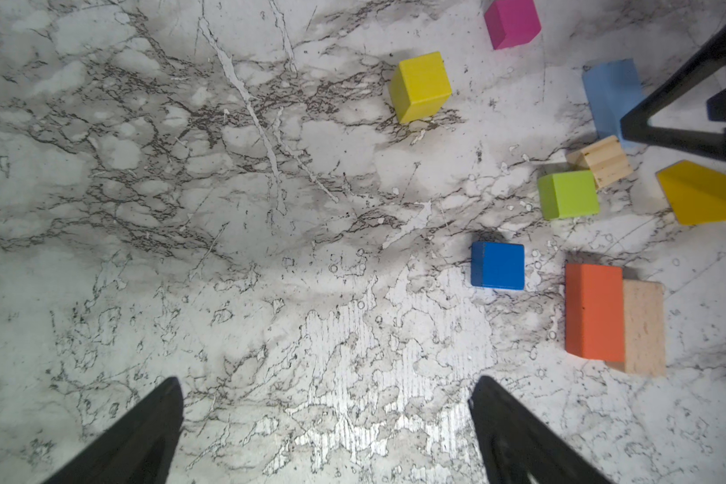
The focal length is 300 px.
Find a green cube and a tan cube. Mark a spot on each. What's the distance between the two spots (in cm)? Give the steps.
Green cube: pixel (567, 190), depth ≈ 21.1 cm
Tan cube: pixel (603, 156), depth ≈ 21.6 cm
Gap across the image ≈ 3.8 cm
Depth gap = 21.6 - 21.1 = 0.5 cm
Distance = √(gap across the image² + depth gap²) = √(3.8² + 0.5²) = 3.8 cm
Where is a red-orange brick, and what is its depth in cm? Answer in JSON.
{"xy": [594, 282], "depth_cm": 20.5}
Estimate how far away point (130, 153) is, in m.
0.218
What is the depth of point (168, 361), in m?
0.204
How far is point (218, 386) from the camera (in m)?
0.203
